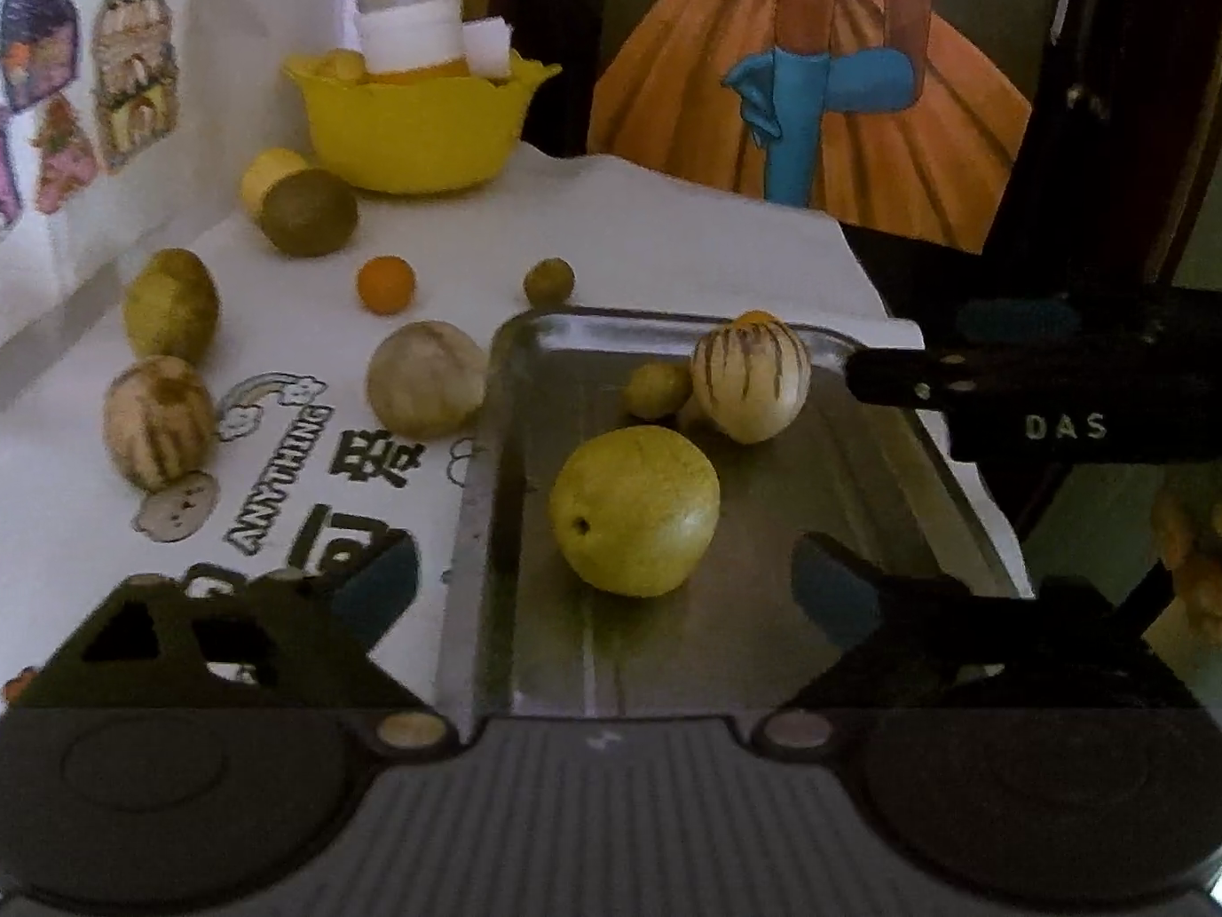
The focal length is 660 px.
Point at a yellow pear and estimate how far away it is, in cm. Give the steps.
Location: (632, 509)
Edges: (605, 591), (660, 427)
Size in pixels = √((660 - 605)² + (591 - 427)²) = 173 px
Physical size ≈ 5.3 cm
Depth = focal length · physical size / size in pixels = 660 · 5.3 / 173 = 20.2 cm
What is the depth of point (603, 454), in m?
0.195
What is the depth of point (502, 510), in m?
0.232
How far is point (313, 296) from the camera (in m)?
0.347
